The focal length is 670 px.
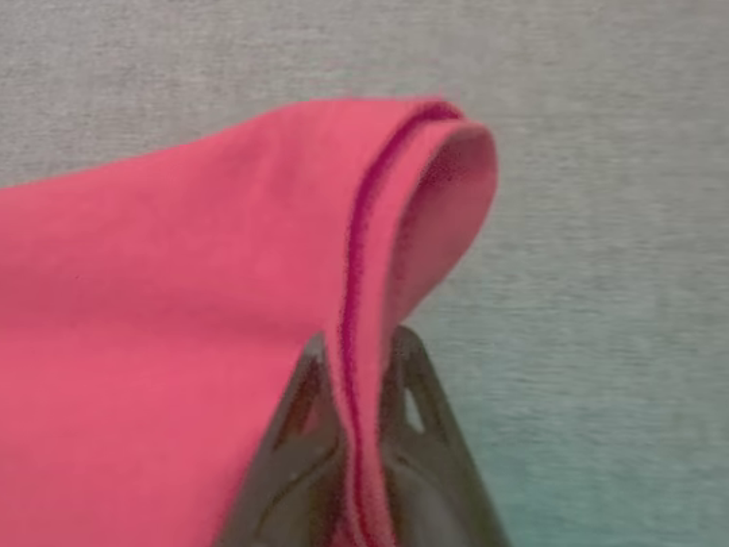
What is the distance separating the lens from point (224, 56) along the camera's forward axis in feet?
0.665

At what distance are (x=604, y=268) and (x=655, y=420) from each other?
39 millimetres

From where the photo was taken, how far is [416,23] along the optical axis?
0.680 feet

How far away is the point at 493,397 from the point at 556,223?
0.050 metres

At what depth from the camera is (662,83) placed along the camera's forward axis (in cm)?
19.4

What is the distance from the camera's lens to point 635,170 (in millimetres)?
179

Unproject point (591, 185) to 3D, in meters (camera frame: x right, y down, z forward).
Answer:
(0.060, -0.023, 0.177)

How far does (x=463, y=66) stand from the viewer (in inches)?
7.79

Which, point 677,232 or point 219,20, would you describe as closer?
point 677,232

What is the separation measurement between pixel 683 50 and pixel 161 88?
0.155 meters

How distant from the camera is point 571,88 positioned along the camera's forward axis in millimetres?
193

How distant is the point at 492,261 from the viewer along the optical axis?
0.548 feet

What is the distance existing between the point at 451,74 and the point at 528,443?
108 mm

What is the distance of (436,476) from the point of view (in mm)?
73

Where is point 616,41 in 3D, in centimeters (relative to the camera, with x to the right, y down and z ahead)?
(7.6, -7.0, 20.2)

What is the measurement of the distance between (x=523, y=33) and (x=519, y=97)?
2.7 cm

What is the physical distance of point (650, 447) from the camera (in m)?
0.146

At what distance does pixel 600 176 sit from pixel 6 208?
0.147 m

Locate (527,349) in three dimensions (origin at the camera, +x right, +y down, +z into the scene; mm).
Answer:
(38, 18, 157)
